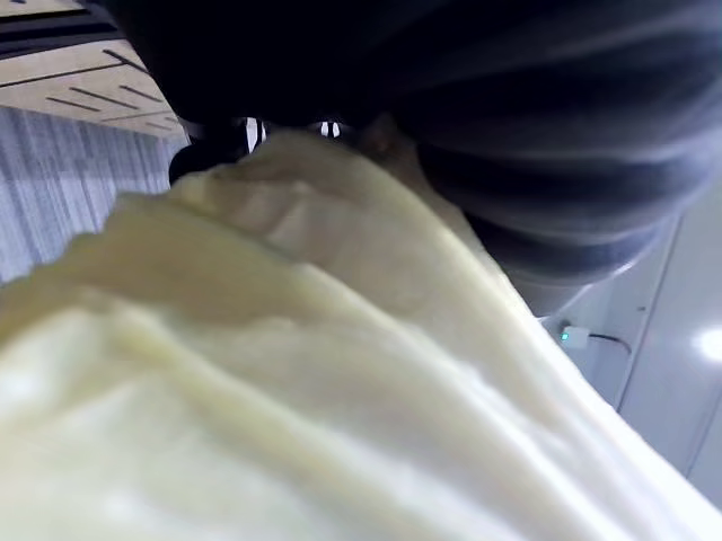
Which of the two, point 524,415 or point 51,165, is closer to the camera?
point 524,415

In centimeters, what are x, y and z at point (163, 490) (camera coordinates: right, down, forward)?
(-2.9, 3.0, 4.9)

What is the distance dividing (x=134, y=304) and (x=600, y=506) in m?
0.088

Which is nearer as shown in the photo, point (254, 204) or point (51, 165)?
point (254, 204)

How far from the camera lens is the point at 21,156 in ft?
2.630

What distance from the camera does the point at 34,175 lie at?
0.832 metres

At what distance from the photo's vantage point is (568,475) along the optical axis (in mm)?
61

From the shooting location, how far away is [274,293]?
0.061 meters

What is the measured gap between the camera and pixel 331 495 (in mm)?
52

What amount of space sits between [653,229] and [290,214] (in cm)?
6.7

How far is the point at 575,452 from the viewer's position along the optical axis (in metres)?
0.063

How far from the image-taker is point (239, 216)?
0.220 feet

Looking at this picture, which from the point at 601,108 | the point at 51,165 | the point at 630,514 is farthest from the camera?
the point at 51,165

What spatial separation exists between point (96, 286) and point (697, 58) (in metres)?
0.090

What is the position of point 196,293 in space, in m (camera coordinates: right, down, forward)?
(-0.031, 0.002, 0.061)

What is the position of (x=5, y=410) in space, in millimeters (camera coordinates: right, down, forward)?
(-52, 19, 48)

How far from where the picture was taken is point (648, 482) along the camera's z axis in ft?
0.220

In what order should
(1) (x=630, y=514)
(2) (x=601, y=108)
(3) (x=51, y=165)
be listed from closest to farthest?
(2) (x=601, y=108) < (1) (x=630, y=514) < (3) (x=51, y=165)

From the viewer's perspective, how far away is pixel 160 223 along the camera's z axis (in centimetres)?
6.6

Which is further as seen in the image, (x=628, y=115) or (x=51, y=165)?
(x=51, y=165)

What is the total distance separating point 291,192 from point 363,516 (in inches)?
2.24
